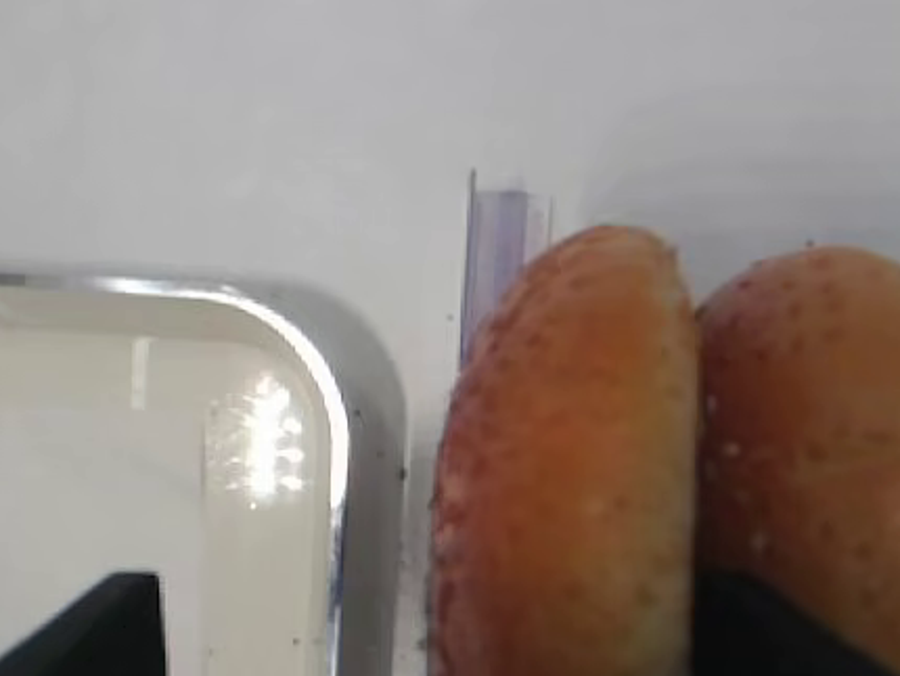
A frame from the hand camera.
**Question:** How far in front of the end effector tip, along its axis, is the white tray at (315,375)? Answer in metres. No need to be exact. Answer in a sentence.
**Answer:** The white tray at (315,375) lies ahead of the gripper tips, along the gripper axis, by 0.07 metres.

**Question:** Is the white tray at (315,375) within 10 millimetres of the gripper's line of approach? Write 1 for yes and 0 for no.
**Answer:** 0

